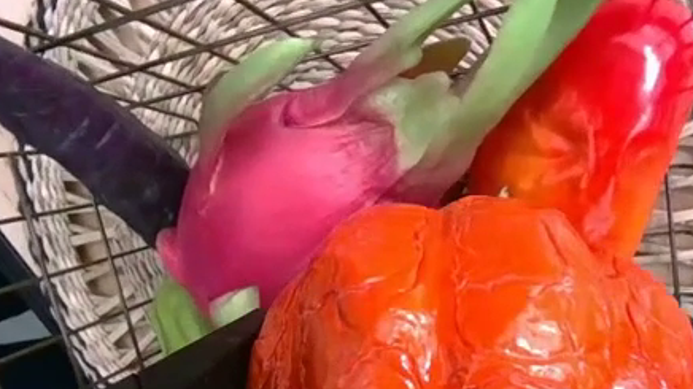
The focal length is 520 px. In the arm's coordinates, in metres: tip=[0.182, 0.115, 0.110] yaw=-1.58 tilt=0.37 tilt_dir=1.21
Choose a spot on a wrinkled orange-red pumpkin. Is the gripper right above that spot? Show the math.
Wrinkled orange-red pumpkin: at (471, 367)
Spot straight below the gripper: (458, 325)
Offset right in the picture ~ 0.012 m
Offset up in the picture ~ 0.011 m, ignoring height (the point only appears below the landing spot because of the viewpoint)
Picture right, in the arm's axes = (cos(yaw), sin(yaw)) = (cos(-1.58), sin(-1.58)) = (-0.009, -1.000)
Picture up, in the arm's axes = (-sin(yaw), cos(yaw)) = (1.000, -0.009)
Move = offset right * picture right + offset up * picture up = 0.012 * (-0.009, -1.000) + 0.011 * (1.000, -0.009) = (0.011, -0.012) m
Target = tip + move = (0.182, 0.115) + (0.011, -0.012) = (0.193, 0.103) m
Distance to move = sqrt(0.011**2 + (-0.012)**2) = 0.016 m
Lined up (within 0.02 m)? 0.016 < 0.02, so yes
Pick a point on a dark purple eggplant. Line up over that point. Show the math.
Dark purple eggplant: at (34, 103)
Spot straight below the gripper: (458, 325)
Offset right in the picture ~ -0.127 m
Offset up in the picture ~ 0.047 m
Picture right, in the arm's axes = (cos(yaw), sin(yaw)) = (cos(-1.58), sin(-1.58)) = (-0.009, -1.000)
Picture up, in the arm's axes = (-sin(yaw), cos(yaw)) = (1.000, -0.009)
Move = offset right * picture right + offset up * picture up = -0.127 * (-0.009, -1.000) + 0.047 * (1.000, -0.009) = (0.048, 0.127) m
Target = tip + move = (0.182, 0.115) + (0.048, 0.127) = (0.230, 0.242) m
Distance to move = sqrt(0.048**2 + 0.127**2) = 0.136 m
Lined up before moving (within 0.02 m)? 0.136 >= 0.02, so no
